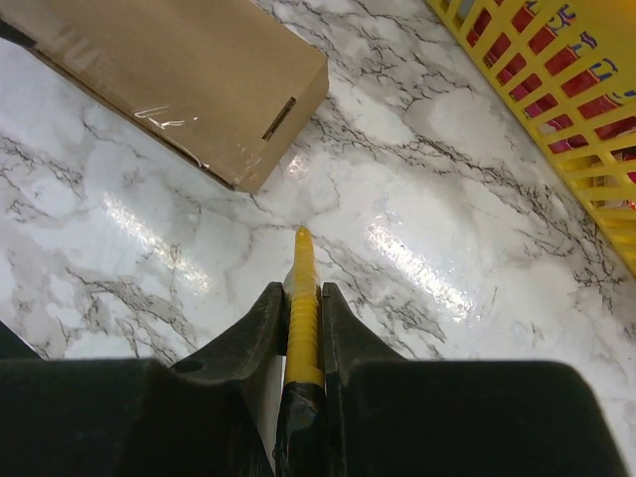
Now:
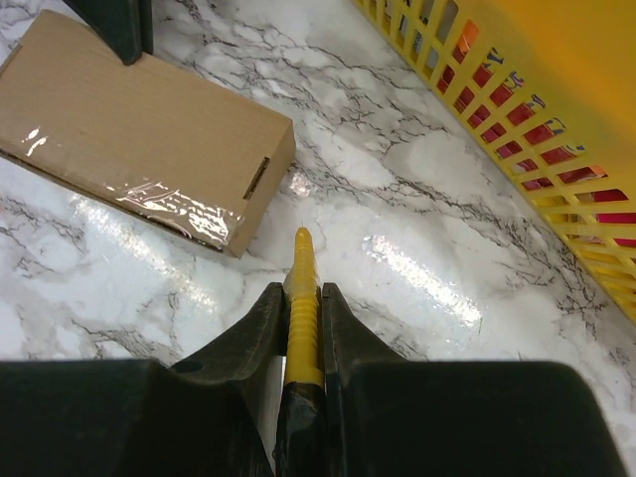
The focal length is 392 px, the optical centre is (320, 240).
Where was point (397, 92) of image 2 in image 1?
[423, 46]
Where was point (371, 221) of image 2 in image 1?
[387, 179]
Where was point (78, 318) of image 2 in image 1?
[73, 267]
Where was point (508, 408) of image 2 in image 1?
on the gripper
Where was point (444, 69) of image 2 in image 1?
[480, 14]
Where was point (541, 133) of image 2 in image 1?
[582, 82]
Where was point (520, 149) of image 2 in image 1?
[554, 104]
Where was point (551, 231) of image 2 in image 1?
[573, 199]
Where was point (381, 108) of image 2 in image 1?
[404, 61]
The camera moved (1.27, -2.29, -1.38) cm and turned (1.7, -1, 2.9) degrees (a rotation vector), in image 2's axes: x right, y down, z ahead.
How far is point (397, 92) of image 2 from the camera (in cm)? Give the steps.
Same point in image 1: (423, 46)
Lens distortion: small
Corrected for the turn = (423, 46) rotated by (-1.7, 1, -2.9) degrees = (419, 54)
Disparity in y = 54 - 92 = -38 px
Pixels from centre = 54 - 240 = -186 px
Depth = (focal length · move down - pixels from centre · move ahead) / disparity = (392 · (-2.29) - (-186) · (-1.38)) / (-38) = (-897.68 - 256.68) / (-38) = -1154.36 / (-38) = 30.4 cm
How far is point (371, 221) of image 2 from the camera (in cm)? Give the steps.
Same point in image 1: (387, 179)
Lens distortion: small
Corrected for the turn = (387, 179) rotated by (-1.7, 1, -2.9) degrees = (391, 187)
Disparity in y = 187 - 221 = -34 px
Pixels from centre = 187 - 240 = -53 px
Depth = (focal length · move down - pixels from centre · move ahead) / disparity = (392 · (-2.29) - (-53) · (-1.38)) / (-34) = (-897.68 - 73.14) / (-34) = -970.82 / (-34) = 28.6 cm
